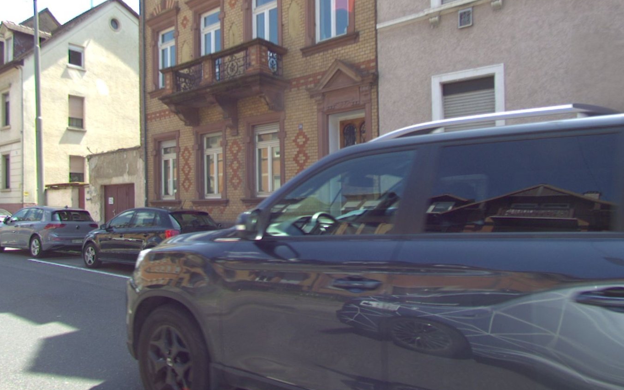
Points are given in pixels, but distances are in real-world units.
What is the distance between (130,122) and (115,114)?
112 centimetres

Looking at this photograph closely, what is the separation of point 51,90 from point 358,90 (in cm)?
1918

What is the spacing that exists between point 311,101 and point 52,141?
1765cm

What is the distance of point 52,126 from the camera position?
74.6ft

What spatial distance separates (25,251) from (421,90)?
11.2 metres

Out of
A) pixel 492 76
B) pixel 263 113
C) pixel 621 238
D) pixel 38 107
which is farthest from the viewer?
pixel 38 107

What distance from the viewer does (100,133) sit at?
25.0 metres

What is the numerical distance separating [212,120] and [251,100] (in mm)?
1645

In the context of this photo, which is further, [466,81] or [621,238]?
[466,81]

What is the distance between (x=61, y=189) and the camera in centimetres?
1889

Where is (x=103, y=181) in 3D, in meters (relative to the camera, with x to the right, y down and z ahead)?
(-8.07, -0.52, 17.02)

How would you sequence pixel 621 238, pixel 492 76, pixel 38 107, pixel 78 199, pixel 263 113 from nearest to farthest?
1. pixel 621 238
2. pixel 492 76
3. pixel 263 113
4. pixel 78 199
5. pixel 38 107

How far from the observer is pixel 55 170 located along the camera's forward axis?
22.8 metres

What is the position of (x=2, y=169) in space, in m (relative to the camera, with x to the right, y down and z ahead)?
(-16.57, -1.30, 22.89)

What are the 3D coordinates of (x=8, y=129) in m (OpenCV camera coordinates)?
(-15.72, -3.32, 22.22)

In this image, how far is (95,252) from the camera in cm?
1012

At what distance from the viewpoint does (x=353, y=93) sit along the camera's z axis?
10.7 metres

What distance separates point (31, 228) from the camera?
39.5 feet

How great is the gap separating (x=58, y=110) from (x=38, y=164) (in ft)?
9.94

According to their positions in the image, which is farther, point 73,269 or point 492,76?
point 73,269

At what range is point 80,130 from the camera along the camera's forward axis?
23.9m

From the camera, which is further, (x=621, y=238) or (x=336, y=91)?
(x=336, y=91)

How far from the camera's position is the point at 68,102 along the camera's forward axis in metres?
23.5
